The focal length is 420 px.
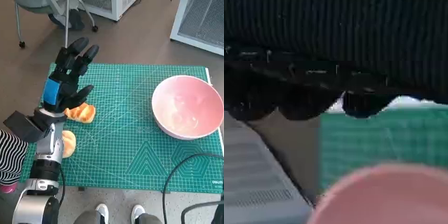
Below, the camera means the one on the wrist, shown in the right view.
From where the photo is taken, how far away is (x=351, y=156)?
1.279 feet

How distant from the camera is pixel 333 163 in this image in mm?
416

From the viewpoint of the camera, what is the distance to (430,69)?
0.226ft

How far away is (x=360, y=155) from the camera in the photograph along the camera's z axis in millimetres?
378
